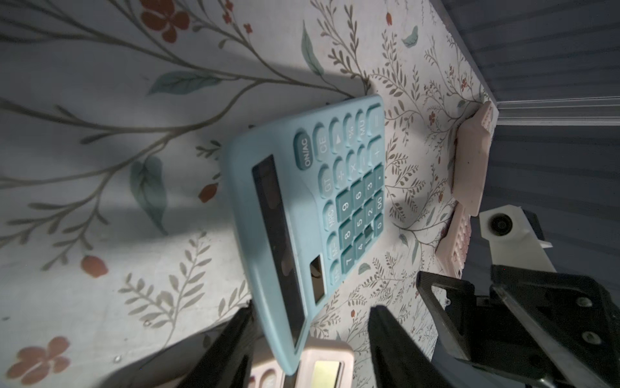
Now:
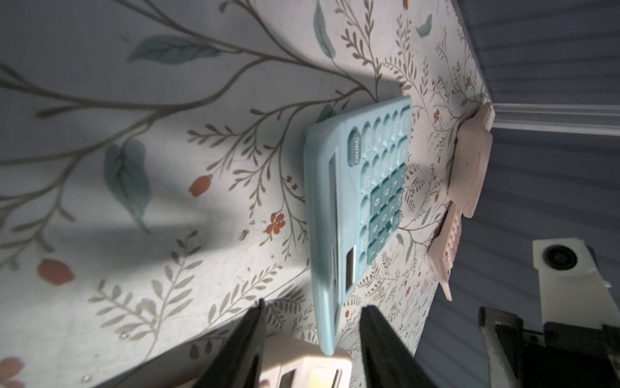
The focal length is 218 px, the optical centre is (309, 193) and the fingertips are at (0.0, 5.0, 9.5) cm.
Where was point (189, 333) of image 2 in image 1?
[202, 324]
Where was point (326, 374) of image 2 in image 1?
[330, 366]
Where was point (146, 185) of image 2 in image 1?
[163, 194]
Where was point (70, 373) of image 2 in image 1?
[105, 353]
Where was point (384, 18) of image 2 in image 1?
[368, 35]
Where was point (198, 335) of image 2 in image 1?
[210, 326]
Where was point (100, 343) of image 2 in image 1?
[128, 329]
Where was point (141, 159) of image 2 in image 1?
[159, 172]
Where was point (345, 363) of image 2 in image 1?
[346, 356]
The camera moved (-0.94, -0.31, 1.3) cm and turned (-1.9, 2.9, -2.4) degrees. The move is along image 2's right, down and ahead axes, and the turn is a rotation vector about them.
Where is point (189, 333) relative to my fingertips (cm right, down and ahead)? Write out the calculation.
In image 1: (202, 324)
Lens distortion: small
Without the rotation = (202, 324) rotated by (1.9, -2.9, 2.4) degrees = (185, 313)
Shift in y = 313 - 333 = -20 px
Pixels from centre = 313 - 193 = 120 px
Depth = (focal length * move down - pixels from centre * move ahead) / shift = (218 * (-0.31) - 120 * 1.3) / (-20) = (-67.58 - 156) / (-20) = -223.58 / (-20) = 11.2 cm
Right of the camera ≈ -6.2 cm
Down from the camera ≈ 6.7 cm
From the fingertips = (right, down, depth) - fingertips = (-6.2, 6.7, 11.2) - (0.0, 5.0, 9.5) = (-6.2, 1.7, 1.7) cm
Is that point where the fingertips would close? no
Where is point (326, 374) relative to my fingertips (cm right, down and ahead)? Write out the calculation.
In image 1: (330, 366)
Lens distortion: small
Without the rotation = (330, 366) rotated by (1.9, -2.9, 2.4) degrees = (312, 355)
Shift in y = 355 - 374 = -19 px
Pixels from centre = 355 - 193 = 162 px
Depth = (focal length * move down - pixels from centre * move ahead) / shift = (218 * (-0.31) - 162 * 1.3) / (-19) = (-67.58 - 210.6) / (-19) = -278.18 / (-19) = 14.6 cm
Right of the camera ≈ 1.2 cm
Down from the camera ≈ 11.3 cm
From the fingertips = (right, down, depth) - fingertips = (1.2, 11.3, 14.6) - (0.0, 5.0, 9.5) = (1.2, 6.3, 5.1) cm
Is that point where the fingertips would close? no
